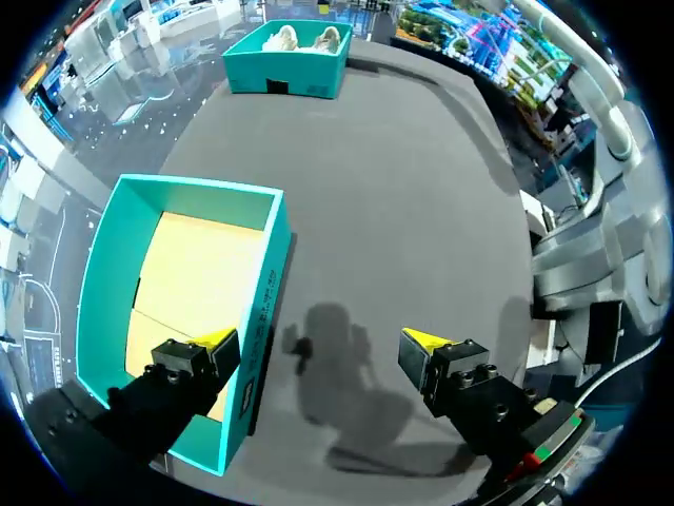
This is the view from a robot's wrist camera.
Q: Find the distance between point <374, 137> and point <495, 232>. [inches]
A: ~14.4 inches.
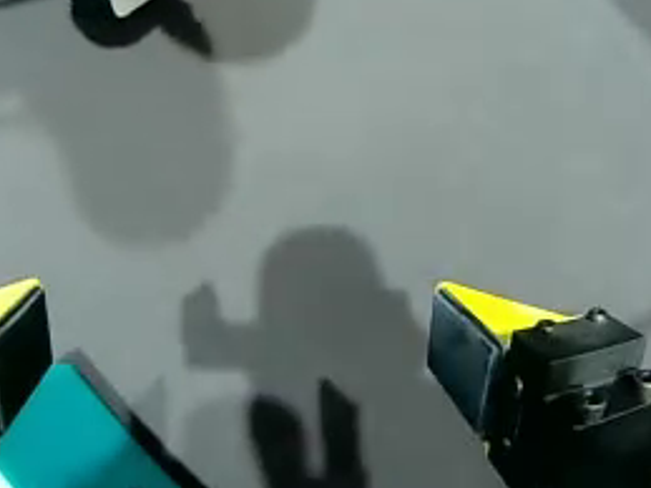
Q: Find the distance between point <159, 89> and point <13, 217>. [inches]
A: ~5.1 inches.
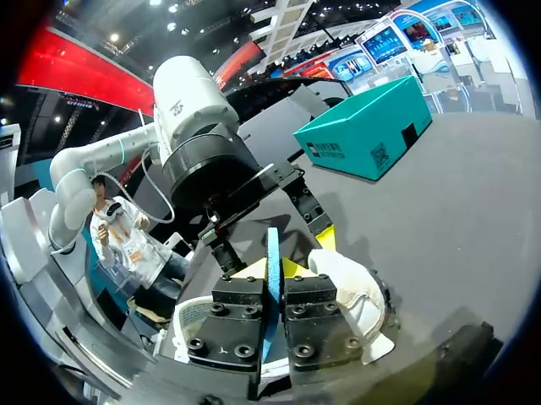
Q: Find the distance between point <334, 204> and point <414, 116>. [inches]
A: ~12.0 inches.
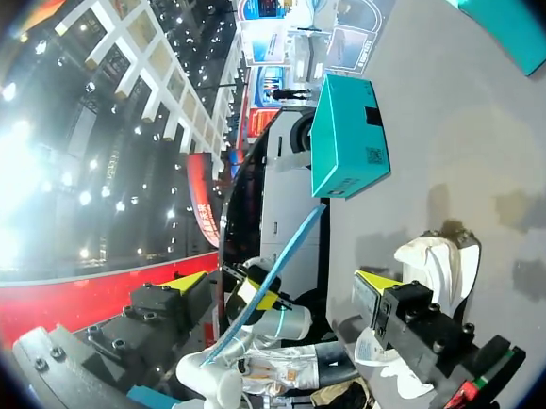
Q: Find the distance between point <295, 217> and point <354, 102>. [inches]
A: ~90.9 inches.
